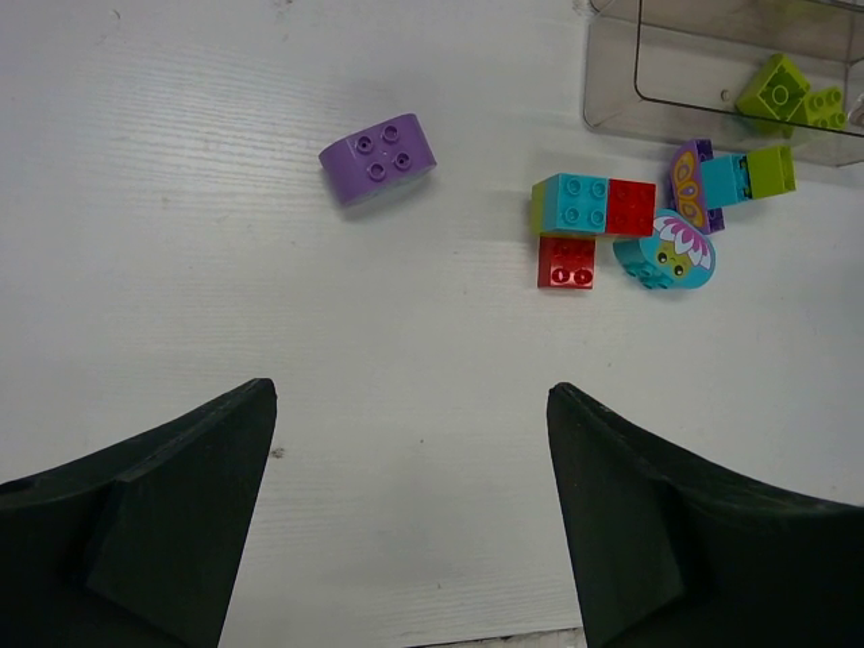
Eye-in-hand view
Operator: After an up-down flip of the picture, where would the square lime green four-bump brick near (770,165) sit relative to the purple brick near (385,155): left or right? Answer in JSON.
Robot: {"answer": "right"}
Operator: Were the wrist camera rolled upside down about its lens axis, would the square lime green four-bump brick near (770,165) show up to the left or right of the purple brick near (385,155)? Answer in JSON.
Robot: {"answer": "left"}
